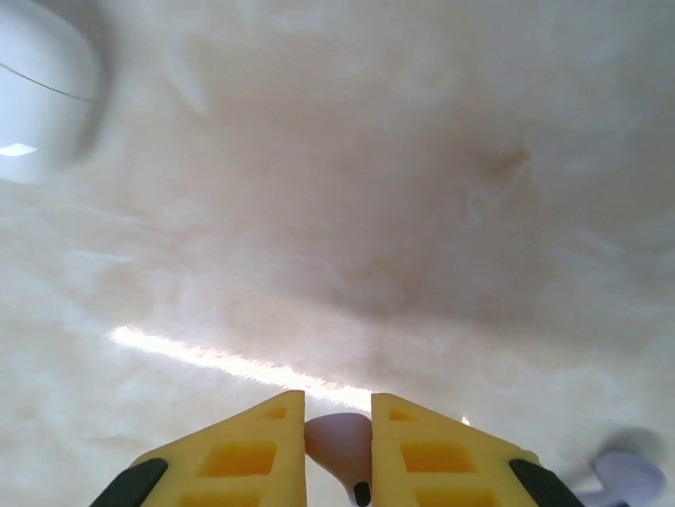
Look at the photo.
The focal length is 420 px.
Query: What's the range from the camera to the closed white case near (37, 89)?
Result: 9.7 cm
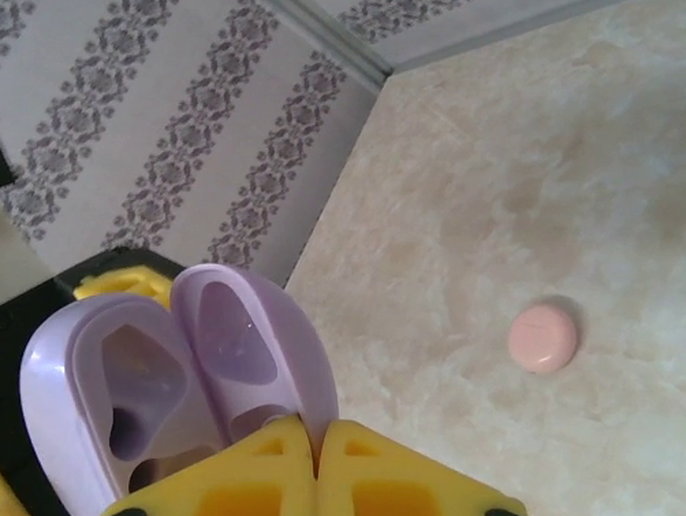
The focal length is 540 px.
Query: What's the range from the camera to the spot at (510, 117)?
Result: 53.8 cm
